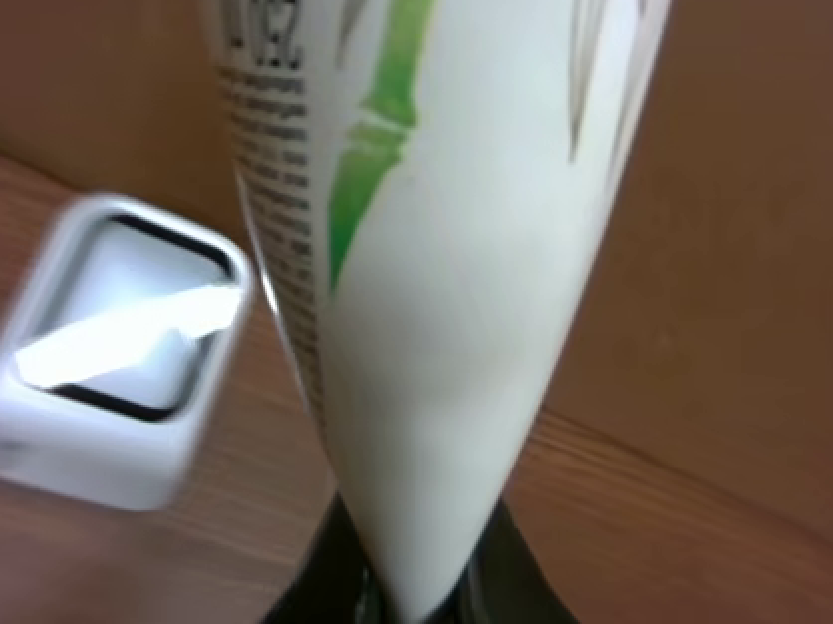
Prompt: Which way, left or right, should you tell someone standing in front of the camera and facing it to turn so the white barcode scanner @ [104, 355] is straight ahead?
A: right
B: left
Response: A

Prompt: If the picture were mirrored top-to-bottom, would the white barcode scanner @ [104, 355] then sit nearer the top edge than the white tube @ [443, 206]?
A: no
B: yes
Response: B

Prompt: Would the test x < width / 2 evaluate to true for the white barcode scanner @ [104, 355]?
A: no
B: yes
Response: B

